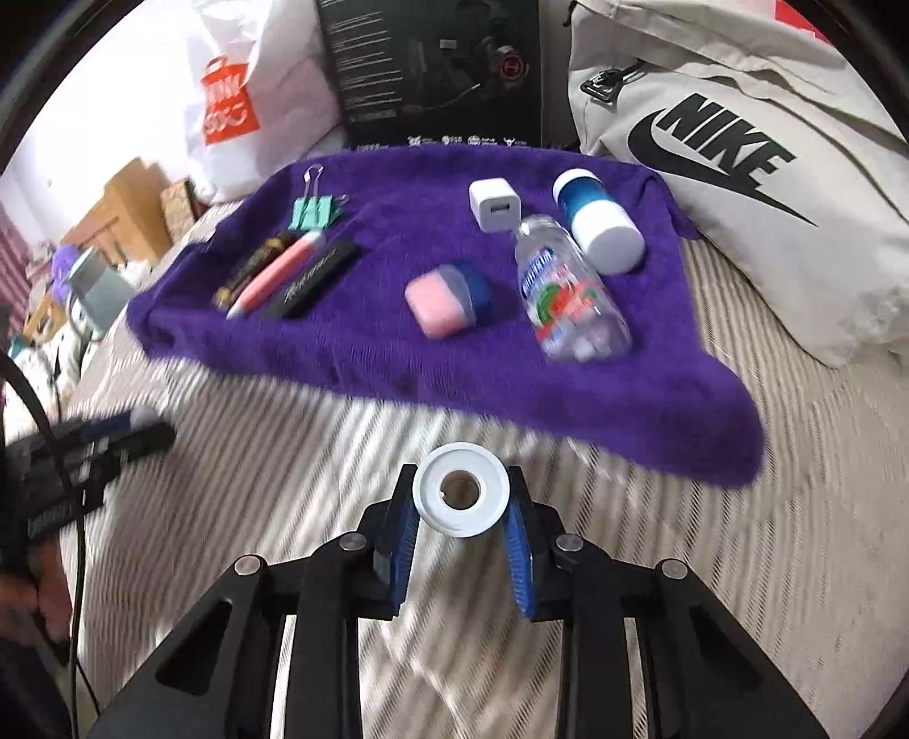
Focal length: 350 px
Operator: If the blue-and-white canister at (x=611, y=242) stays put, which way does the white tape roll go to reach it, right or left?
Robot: right
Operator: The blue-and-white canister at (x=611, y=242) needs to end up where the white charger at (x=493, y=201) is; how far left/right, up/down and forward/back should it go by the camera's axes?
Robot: left 5.8 cm, up 3.8 cm, forward 3.2 cm
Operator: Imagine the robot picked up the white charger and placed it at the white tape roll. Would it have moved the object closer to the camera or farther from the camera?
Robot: closer
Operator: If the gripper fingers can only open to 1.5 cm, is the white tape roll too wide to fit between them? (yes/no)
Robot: yes
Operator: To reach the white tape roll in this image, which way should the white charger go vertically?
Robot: down
